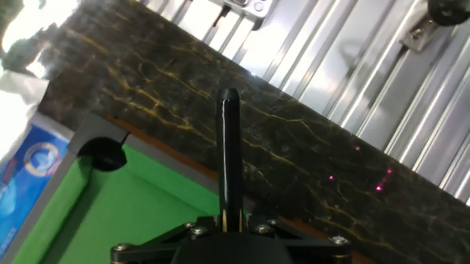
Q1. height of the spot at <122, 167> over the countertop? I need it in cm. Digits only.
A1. 5.2

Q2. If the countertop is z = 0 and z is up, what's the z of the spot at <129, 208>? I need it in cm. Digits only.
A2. 5.2

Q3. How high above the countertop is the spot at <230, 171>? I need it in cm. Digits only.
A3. 21.8

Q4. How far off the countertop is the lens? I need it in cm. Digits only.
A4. 36.5

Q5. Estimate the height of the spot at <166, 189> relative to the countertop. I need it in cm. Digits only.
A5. 6.8

